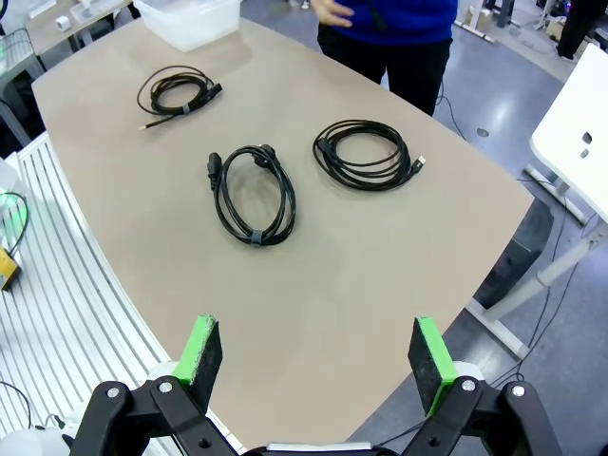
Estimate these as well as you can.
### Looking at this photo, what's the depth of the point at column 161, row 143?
Estimated at 561 mm.

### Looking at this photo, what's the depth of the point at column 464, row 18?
Estimated at 2620 mm.

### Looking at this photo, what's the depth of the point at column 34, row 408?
Estimated at 452 mm.

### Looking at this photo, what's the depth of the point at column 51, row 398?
Estimated at 468 mm.

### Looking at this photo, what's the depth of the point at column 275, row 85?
Estimated at 637 mm.

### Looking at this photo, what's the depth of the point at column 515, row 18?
Estimated at 2904 mm.

